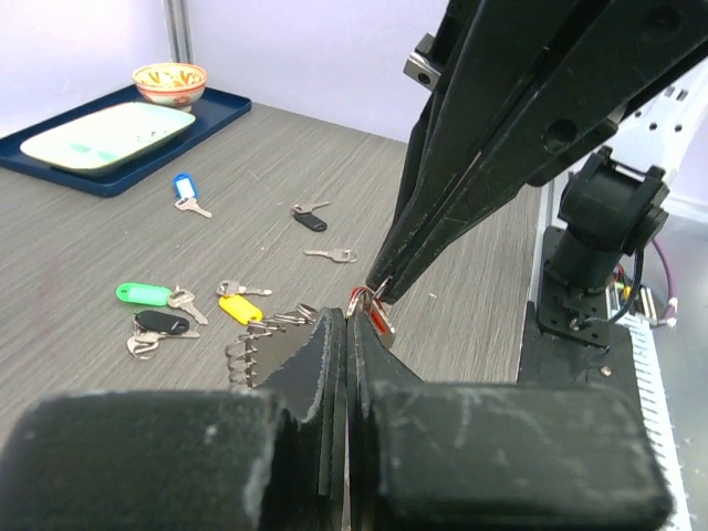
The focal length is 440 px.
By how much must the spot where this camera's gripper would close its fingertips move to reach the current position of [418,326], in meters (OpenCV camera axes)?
(0.065, 0.039, 0.271)

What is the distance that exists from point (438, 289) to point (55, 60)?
0.65m

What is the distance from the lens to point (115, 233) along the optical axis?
1.550 ft

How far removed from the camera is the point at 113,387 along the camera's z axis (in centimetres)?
33.3

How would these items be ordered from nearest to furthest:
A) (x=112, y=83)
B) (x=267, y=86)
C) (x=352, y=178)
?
(x=352, y=178) → (x=112, y=83) → (x=267, y=86)

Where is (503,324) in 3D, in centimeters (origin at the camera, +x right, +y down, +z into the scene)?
(14.9, 5.7, 43.5)

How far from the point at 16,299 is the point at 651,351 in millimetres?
606

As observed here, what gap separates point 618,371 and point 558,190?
0.35 m

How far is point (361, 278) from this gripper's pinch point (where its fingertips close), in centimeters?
31.6

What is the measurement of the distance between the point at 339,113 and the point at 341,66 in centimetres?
8.1

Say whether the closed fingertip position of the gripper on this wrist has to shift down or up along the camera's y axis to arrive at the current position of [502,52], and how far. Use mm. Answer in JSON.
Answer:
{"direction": "up", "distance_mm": 76}

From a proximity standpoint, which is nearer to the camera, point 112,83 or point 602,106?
point 602,106

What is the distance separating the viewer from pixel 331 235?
516mm

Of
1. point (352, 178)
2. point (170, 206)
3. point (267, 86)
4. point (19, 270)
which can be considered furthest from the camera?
point (267, 86)

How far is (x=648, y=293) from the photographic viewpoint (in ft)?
1.63

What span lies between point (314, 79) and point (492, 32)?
73.1cm

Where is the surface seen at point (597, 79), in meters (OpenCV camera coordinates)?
(0.062, -0.048, 0.109)

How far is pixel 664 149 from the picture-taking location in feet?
1.22

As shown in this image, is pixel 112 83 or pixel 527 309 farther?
pixel 112 83

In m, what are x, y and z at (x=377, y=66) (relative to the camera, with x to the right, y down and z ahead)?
(0.038, -0.337, 0.724)

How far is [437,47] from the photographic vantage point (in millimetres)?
167

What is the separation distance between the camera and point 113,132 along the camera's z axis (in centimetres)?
61.5

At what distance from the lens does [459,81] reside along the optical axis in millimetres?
123

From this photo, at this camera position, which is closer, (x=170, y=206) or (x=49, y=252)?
(x=49, y=252)

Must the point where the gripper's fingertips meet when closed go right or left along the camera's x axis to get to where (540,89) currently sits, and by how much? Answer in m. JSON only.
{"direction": "right", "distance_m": 0.053}

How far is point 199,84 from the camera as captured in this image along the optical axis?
0.70 metres

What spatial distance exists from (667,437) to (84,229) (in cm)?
59.6
